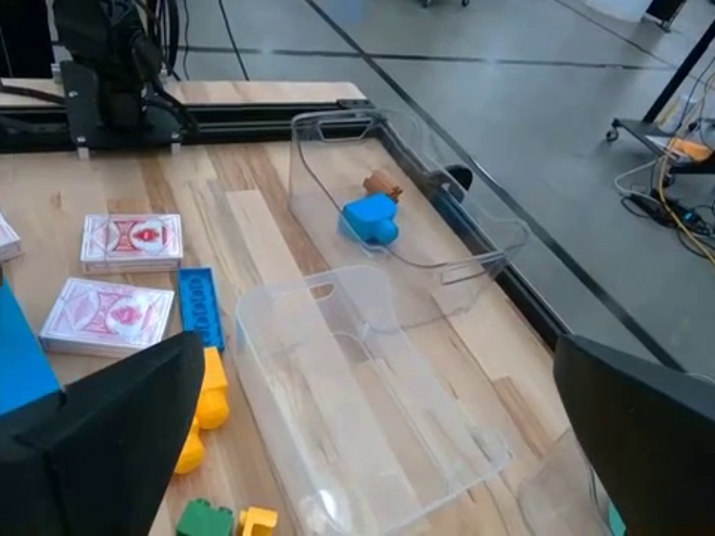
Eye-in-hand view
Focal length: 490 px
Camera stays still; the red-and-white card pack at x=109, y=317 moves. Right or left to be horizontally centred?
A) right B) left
A)
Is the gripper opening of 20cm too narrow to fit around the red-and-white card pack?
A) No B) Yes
A)
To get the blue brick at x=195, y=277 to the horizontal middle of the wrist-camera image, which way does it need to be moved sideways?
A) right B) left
A)
